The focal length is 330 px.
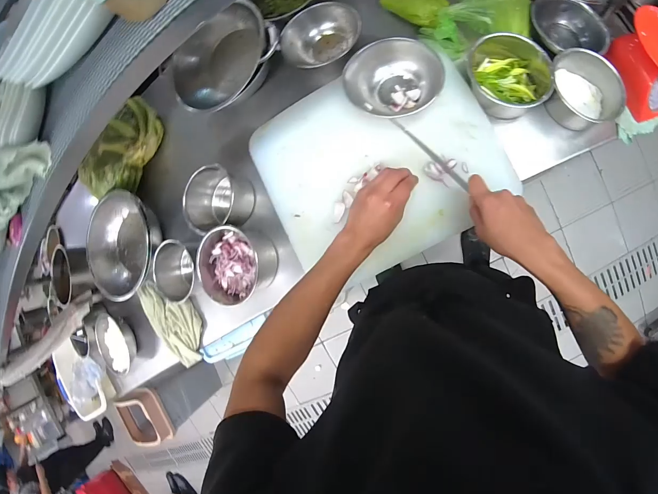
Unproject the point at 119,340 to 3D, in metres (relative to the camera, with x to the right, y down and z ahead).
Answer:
(-0.563, 0.216, 0.713)

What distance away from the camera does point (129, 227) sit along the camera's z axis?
27.32 inches

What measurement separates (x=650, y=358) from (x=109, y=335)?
3.617ft

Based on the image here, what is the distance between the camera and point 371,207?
0.435 m

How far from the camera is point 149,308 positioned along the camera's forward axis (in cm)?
70.4

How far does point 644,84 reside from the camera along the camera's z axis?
0.377 m

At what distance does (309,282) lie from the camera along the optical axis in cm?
43.4

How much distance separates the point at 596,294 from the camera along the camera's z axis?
29.5 centimetres

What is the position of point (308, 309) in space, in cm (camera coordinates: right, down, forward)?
(-2.6, 7.8, 41.5)

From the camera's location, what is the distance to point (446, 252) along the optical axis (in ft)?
4.301

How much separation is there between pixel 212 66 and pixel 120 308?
67.2cm

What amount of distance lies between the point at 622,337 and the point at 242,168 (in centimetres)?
68.9

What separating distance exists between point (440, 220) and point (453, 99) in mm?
215

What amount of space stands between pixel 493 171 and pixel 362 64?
0.275 m

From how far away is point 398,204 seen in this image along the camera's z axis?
0.450 meters

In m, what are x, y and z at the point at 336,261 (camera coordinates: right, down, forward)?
(0.010, 0.020, 0.447)

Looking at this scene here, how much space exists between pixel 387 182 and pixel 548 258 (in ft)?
0.764

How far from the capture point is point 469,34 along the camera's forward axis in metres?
0.477
